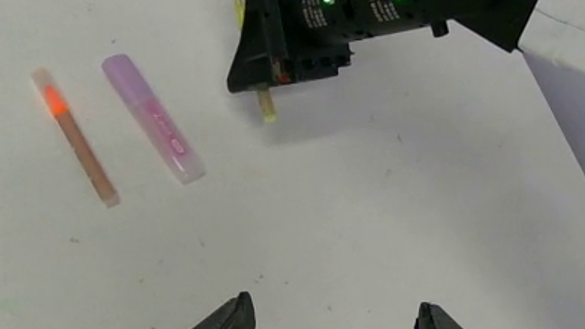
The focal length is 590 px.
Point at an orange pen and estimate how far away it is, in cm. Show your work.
Position in the image: (44, 82)
Edges: (37, 71), (114, 204)
Size in pixels = √((114 − 37)² + (204 − 71)²) = 154 px
Physical size ≈ 12.4 cm
Distance = focal length × physical size / size in pixels = 590 × 12.4 / 154 = 47.5 cm
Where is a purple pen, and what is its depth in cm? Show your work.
Position in the image: (120, 69)
Edges: (111, 57), (196, 179)
Size in pixels = √((196 − 111)² + (179 − 57)²) = 149 px
Physical size ≈ 12.0 cm
Distance = focal length × physical size / size in pixels = 590 × 12.0 / 149 = 47.5 cm
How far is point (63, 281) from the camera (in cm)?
42.0
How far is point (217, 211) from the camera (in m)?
0.50
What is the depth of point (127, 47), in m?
0.50
